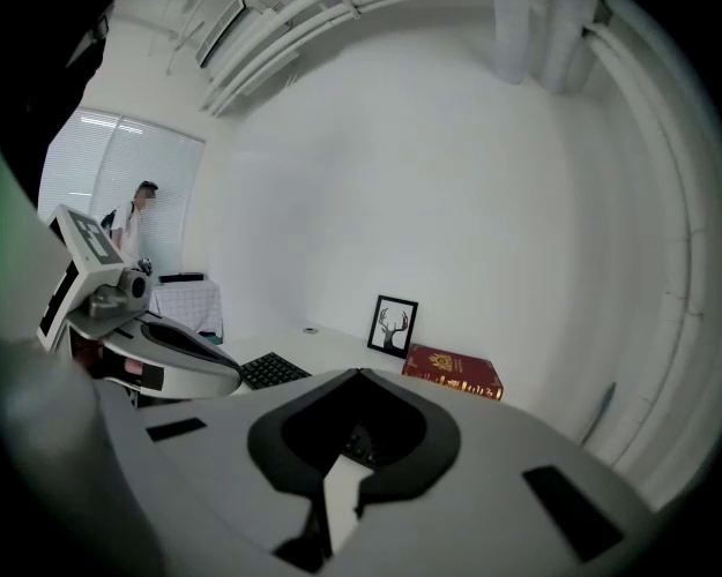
pixel (273, 269) distance from lens: 96.7 centimeters.
pixel (254, 262) depth estimate: 107.0 centimeters.
camera range to pixel (495, 351): 47.1 centimeters.
distance camera to pixel (210, 276): 150.2 centimeters.
more distant: pixel (214, 367) or pixel (207, 268): Pixel (207, 268).
